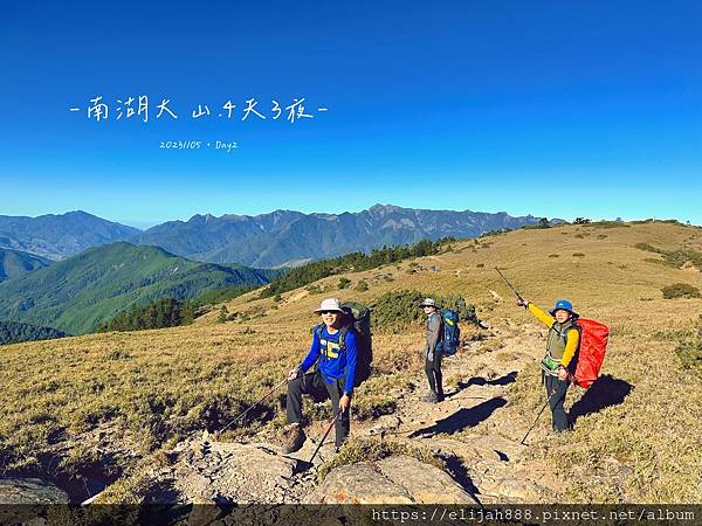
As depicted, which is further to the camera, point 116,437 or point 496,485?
point 116,437

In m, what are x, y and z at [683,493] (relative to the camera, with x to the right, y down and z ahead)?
(5.03, 3.49, 6.38)

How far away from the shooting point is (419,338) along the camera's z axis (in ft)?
65.7

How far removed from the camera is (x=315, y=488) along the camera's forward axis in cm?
671

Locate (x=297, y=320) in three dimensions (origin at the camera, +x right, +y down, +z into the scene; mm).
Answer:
(-4706, 5120, 37344)

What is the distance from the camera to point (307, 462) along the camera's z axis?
7.74 meters

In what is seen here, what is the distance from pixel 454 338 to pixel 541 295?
2696cm

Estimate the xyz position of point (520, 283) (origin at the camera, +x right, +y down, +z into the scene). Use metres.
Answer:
(16.21, 1.96, 40.50)

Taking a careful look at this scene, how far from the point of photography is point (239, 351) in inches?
772

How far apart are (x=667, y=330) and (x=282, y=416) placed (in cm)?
1702

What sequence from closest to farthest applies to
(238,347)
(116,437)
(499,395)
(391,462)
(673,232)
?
(391,462) → (116,437) → (499,395) → (238,347) → (673,232)

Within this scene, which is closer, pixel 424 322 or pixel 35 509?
pixel 35 509

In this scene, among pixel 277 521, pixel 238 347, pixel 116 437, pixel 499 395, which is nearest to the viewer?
pixel 277 521

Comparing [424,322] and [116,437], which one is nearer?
[116,437]

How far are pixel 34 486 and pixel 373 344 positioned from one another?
13.7 metres

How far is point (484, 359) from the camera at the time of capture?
56.0 ft

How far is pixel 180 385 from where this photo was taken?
1369cm

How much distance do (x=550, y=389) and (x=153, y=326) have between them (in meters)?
82.6

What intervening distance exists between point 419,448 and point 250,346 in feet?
49.6

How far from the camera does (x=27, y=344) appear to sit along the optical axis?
94.7ft

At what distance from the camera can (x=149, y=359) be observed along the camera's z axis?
18.5 meters

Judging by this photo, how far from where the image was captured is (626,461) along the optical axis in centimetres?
762

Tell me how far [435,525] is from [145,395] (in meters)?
10.2
